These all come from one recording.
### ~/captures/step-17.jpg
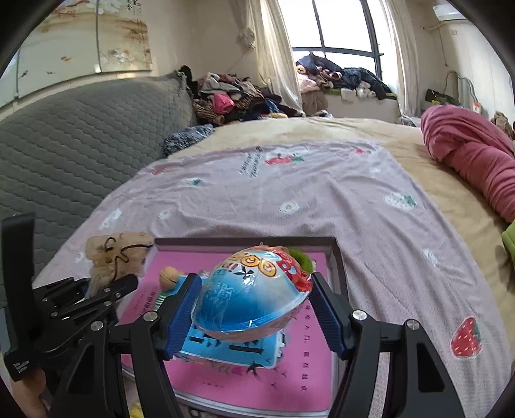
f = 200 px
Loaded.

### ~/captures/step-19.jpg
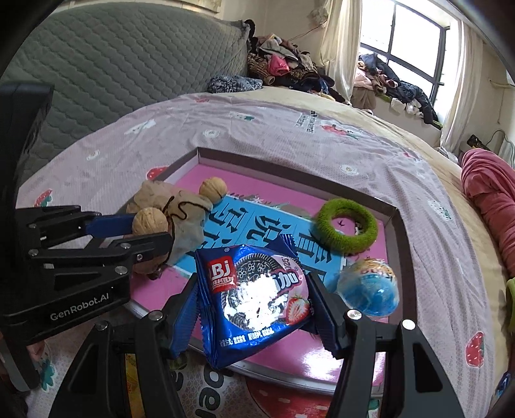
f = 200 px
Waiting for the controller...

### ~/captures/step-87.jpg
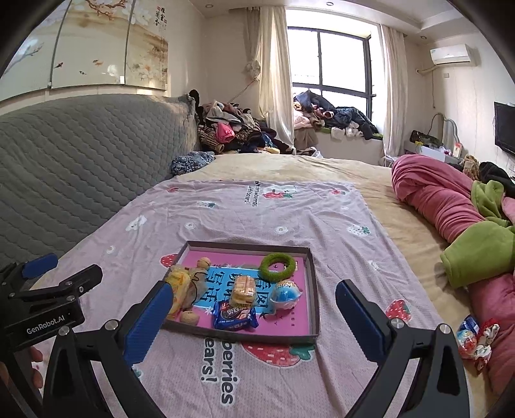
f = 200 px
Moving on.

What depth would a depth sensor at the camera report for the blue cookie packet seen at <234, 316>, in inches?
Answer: About 11.9 inches
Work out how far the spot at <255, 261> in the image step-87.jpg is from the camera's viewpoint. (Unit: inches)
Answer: About 18.1 inches
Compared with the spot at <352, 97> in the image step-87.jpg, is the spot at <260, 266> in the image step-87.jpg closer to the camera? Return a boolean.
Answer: True
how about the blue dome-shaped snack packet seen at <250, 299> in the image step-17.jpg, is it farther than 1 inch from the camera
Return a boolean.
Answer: True
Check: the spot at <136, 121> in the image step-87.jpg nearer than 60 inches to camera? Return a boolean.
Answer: True
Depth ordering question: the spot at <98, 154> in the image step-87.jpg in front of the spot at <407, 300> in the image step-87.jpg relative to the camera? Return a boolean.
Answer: False
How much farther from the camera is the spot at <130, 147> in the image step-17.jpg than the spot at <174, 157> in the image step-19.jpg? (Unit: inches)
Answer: 18.9 inches
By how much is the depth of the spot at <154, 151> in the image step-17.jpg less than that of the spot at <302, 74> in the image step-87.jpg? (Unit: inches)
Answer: 62.4 inches
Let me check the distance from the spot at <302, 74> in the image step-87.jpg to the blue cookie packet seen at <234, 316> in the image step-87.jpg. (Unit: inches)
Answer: About 141.4 inches
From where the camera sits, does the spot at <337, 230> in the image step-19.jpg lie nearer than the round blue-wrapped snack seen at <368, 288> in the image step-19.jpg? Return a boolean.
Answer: False
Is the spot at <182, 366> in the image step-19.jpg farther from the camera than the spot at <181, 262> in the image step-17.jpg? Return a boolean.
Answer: False
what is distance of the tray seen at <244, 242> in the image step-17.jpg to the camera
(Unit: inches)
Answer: About 11.5 inches
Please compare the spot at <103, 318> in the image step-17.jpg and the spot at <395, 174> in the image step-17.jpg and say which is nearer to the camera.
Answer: The spot at <103, 318> in the image step-17.jpg
